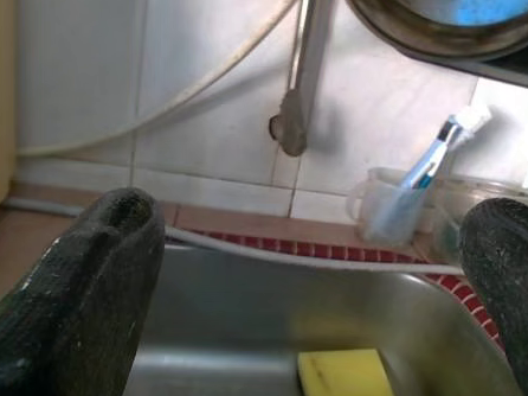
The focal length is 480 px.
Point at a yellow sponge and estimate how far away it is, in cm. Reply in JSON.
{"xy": [345, 381], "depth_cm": 50.4}
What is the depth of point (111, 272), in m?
0.073
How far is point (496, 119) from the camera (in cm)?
56.7
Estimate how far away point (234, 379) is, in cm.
51.0
